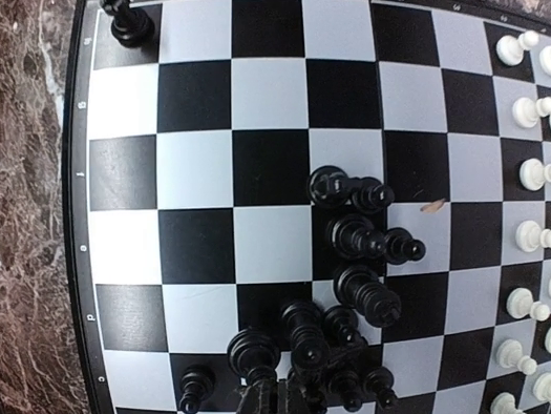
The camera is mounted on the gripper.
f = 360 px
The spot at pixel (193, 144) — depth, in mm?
143

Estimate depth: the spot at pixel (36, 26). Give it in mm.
152

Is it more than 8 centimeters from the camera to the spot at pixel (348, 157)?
Yep.

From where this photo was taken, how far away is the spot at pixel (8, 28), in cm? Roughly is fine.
15

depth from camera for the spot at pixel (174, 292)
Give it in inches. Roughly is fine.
6

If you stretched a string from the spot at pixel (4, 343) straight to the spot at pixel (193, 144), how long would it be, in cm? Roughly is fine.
16

